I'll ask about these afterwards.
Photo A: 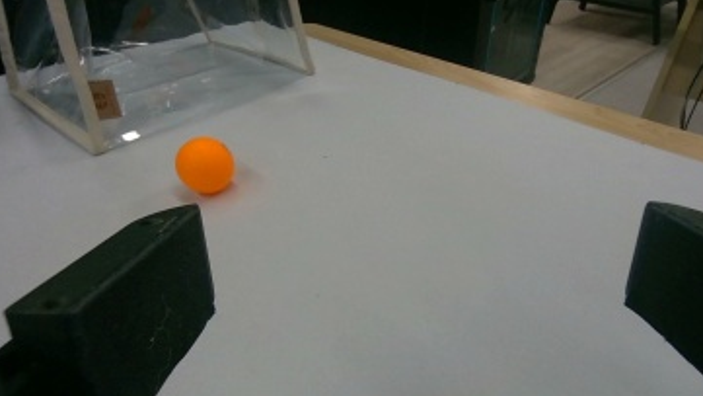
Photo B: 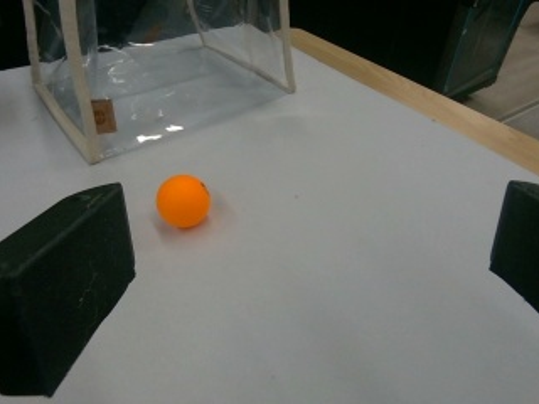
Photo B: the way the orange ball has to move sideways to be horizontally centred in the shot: right.
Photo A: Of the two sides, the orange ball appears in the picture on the left.
